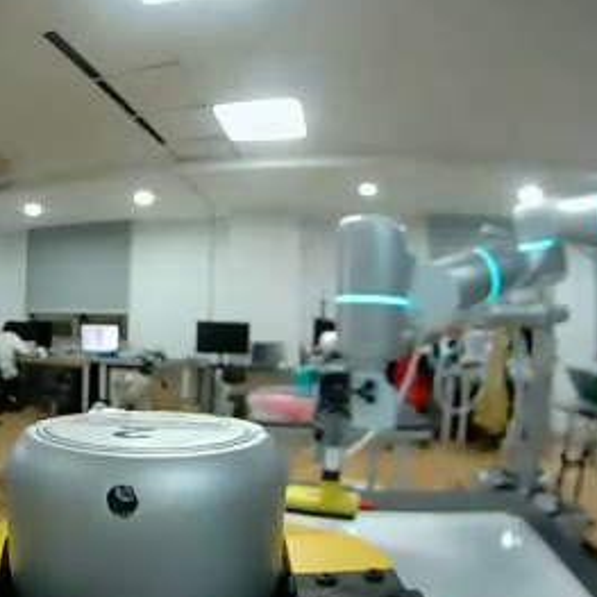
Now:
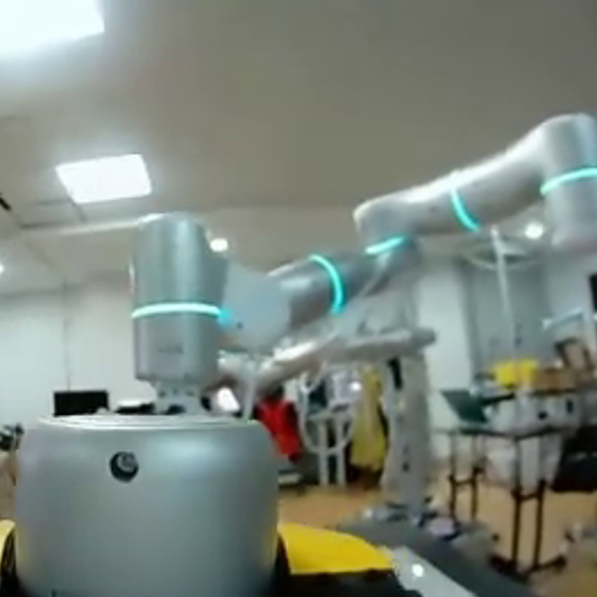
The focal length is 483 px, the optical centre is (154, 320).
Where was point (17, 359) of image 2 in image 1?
[161, 286]
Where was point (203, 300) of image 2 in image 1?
[394, 293]
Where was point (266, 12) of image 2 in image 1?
out of view
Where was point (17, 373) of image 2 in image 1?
[160, 299]
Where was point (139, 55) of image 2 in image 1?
[299, 7]
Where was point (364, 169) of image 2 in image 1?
[512, 130]
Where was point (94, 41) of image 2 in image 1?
out of view
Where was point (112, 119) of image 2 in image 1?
[271, 64]
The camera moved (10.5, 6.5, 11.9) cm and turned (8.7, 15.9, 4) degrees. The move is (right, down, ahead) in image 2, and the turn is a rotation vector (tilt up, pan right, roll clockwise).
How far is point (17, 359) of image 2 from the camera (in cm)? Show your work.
In image 1: (161, 286)
Lens distortion: small
Corrected for the turn = (161, 286) rotated by (-8.7, -15.9, -4) degrees = (24, 364)
Disparity in x = 24 − 17 = 7 px, too small to triangulate
Estimated depth ≈ 503.8 cm
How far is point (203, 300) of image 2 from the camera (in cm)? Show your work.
In image 1: (394, 293)
Lens distortion: too large to triangulate
Estimated depth ≈ 53.5 cm
